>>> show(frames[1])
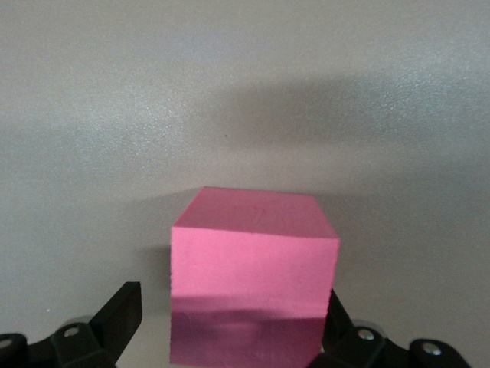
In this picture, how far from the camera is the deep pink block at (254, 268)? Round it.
about 11 centimetres
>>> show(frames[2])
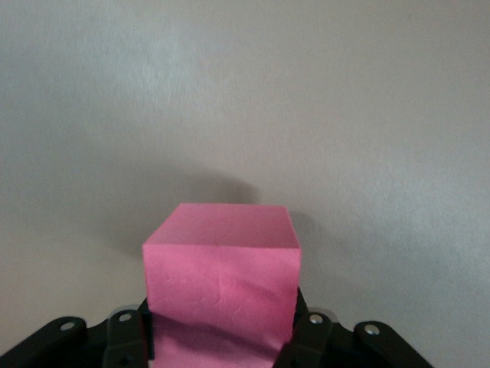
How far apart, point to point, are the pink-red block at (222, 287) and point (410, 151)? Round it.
about 15 centimetres
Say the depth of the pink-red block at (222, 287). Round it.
about 11 centimetres
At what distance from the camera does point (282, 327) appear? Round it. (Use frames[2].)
about 12 centimetres
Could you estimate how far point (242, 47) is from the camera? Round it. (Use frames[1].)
about 15 centimetres
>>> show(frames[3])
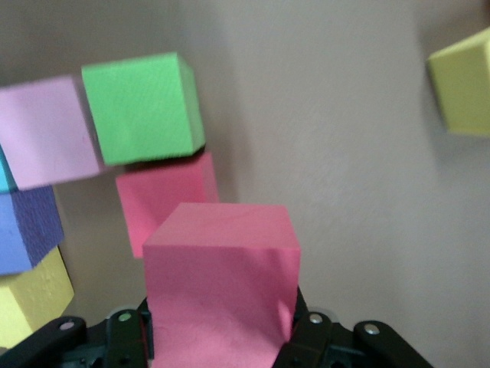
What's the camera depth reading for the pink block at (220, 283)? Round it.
about 11 centimetres
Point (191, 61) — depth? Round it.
about 23 centimetres
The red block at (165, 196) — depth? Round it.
about 20 centimetres
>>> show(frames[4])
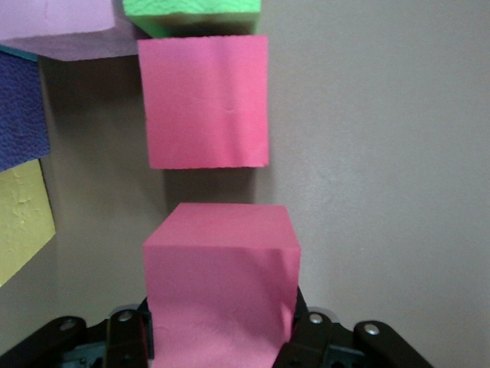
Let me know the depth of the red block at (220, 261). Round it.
about 11 centimetres
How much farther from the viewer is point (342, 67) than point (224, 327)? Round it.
about 7 centimetres
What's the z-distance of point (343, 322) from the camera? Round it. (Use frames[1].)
about 12 centimetres
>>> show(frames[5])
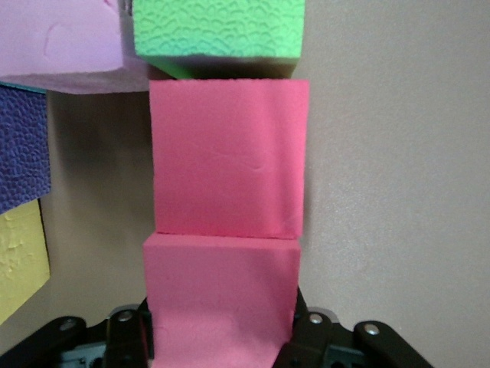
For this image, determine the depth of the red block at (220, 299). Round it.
about 11 centimetres
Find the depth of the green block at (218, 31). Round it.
about 10 centimetres
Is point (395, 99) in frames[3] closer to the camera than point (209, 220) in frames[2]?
nope
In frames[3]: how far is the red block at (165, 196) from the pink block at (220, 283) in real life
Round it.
about 10 centimetres
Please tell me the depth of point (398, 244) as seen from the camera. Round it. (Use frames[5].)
about 17 centimetres
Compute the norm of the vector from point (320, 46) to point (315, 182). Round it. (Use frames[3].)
about 11 centimetres
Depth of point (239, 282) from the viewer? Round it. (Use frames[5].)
about 11 centimetres
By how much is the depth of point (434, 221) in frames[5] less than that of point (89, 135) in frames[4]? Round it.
3 centimetres
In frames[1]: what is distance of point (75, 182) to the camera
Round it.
about 16 centimetres
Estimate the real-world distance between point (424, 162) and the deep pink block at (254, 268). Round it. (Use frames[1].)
about 11 centimetres
